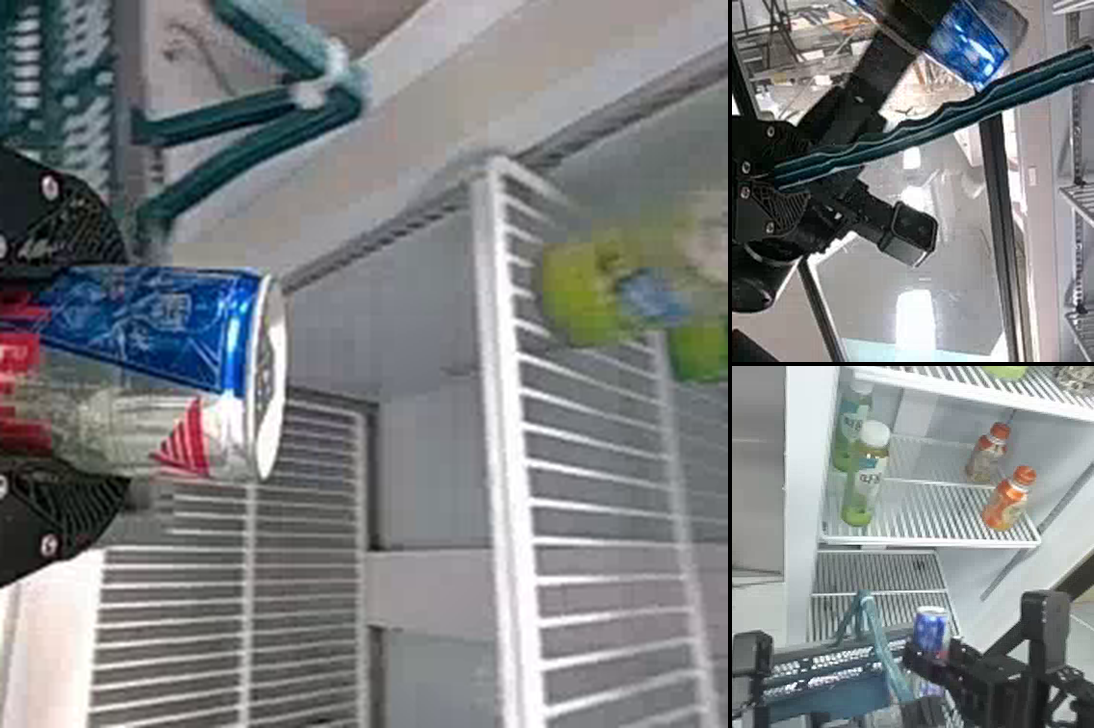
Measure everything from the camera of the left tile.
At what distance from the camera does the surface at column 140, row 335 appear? ~0.149 metres
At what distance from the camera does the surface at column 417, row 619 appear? ~0.730 metres
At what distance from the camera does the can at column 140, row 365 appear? ~0.148 metres
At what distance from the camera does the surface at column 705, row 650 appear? ~0.369 metres
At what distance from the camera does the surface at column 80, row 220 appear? ~0.160 metres
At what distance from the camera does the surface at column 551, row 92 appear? ~0.305 metres
